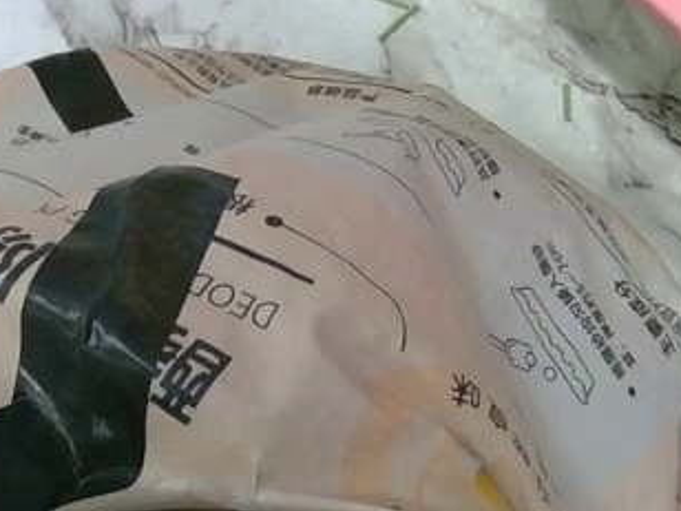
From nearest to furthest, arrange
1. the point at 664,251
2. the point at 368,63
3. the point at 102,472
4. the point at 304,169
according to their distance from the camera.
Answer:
the point at 102,472
the point at 304,169
the point at 664,251
the point at 368,63

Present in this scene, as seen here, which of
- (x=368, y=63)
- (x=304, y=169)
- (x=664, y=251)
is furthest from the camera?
(x=368, y=63)

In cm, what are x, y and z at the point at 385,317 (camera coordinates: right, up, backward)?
(0.6, -0.8, -11.0)

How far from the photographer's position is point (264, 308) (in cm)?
10.4

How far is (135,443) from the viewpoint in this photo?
92mm

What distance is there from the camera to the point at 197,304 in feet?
0.34

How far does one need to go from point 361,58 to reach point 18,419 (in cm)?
21.8

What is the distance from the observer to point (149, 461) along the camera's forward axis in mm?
91

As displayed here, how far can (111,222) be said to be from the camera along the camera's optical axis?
4.36 inches

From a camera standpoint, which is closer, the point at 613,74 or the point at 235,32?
the point at 613,74

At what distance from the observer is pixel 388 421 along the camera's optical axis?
101 mm

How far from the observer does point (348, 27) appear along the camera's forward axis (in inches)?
11.67

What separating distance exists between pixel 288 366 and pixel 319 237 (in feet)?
0.07

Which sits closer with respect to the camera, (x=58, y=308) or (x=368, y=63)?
(x=58, y=308)

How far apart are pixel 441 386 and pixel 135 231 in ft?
0.14

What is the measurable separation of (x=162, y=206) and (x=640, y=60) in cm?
19.6

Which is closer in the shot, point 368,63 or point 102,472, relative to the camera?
point 102,472

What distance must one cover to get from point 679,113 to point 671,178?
19mm

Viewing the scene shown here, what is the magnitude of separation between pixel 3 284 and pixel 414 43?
0.691 ft

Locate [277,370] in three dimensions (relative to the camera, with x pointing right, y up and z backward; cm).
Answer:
(-0.7, -1.3, -9.9)

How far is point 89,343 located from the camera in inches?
3.80

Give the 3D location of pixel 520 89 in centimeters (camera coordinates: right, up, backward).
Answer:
(5.5, 5.1, -27.7)

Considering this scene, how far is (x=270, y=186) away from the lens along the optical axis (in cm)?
12.0
